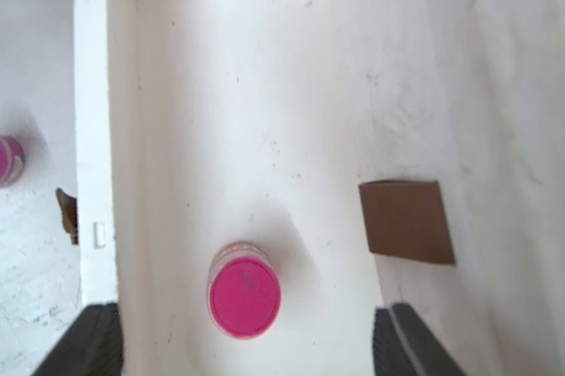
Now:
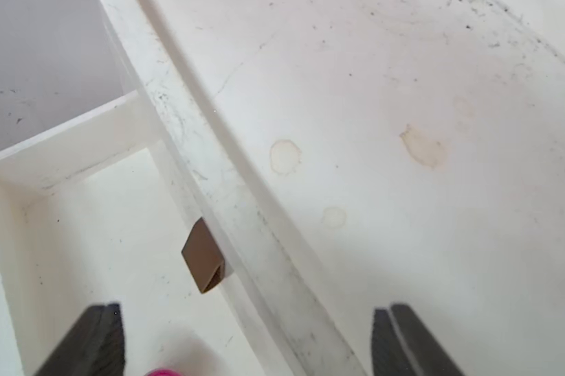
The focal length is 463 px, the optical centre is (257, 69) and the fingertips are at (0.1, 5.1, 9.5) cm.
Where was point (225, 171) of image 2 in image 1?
out of view
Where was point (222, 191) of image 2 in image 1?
[561, 220]
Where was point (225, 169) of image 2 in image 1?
out of view
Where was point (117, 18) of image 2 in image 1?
out of view
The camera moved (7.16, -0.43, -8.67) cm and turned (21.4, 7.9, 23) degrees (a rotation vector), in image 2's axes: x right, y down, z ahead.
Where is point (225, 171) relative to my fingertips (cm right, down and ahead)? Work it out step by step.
In image 1: out of view, so can't triangulate
Estimated depth ≈ 17.6 cm
Right of the camera ≈ -1.2 cm
Down from the camera ≈ 3.6 cm
From the fingertips = (right, down, depth) − fingertips = (-1.2, 3.6, 17.6) − (0.1, 5.1, 9.5) = (-1.3, -1.5, 8.1) cm
If I closed now, would that point be between the fingertips? no
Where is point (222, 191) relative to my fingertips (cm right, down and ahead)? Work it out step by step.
In image 1: (561, 220)
Lens distortion: small
Without the rotation = (561, 220) rotated by (-21.4, -7.9, -23) degrees = (585, 277)
Disparity in x = 585 − 222 = 363 px
Pixels from centre = 585 − 257 = 328 px
Depth = (focal length × move right − pixels from centre × move ahead) ÷ disparity = (463 × 7.16 − 328 × (-8.67)) ÷ 363 = (3315.08 − (-2843.76)) ÷ 363 = 6158.84 ÷ 363 = 17.0 cm
Right of the camera ≈ -1.3 cm
Down from the camera ≈ 4.2 cm
From the fingertips = (right, down, depth) − fingertips = (-1.3, 4.2, 17.0) − (0.1, 5.1, 9.5) = (-1.4, -0.9, 7.5) cm
If I closed now, would that point be between the fingertips? no
